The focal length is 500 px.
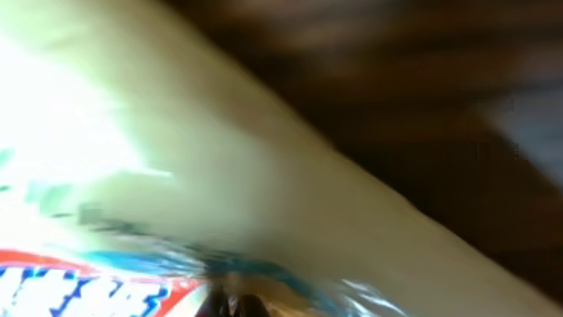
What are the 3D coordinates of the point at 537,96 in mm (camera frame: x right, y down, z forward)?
(33, -8, 68)

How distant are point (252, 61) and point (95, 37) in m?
0.030

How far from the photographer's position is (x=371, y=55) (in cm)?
7.1

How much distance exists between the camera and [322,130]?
0.082 meters

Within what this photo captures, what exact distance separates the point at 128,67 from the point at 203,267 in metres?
0.047

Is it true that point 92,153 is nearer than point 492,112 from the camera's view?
No

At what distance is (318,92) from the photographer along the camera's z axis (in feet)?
0.254

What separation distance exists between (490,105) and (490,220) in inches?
0.85

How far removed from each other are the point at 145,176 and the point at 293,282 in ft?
0.123

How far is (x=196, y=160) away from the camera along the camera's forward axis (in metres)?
0.091

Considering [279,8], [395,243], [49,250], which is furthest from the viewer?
[49,250]

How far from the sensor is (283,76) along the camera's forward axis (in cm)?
7.7

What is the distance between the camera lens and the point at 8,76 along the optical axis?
0.092m

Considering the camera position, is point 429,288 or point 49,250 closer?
point 429,288

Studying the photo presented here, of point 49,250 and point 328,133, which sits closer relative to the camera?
point 328,133

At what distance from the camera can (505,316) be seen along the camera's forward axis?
0.096 m

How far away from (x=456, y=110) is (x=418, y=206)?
0.020 meters

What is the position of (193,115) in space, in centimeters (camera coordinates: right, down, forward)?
(-1.6, -0.8, 8.7)

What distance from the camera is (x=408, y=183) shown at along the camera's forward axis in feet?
0.273

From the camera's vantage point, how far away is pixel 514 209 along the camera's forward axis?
81 millimetres

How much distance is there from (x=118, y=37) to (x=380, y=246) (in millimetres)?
60

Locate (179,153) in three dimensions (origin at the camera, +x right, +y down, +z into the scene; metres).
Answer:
(-0.019, -0.001, 0.091)

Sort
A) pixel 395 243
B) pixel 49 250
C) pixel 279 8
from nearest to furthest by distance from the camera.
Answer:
pixel 279 8 → pixel 395 243 → pixel 49 250
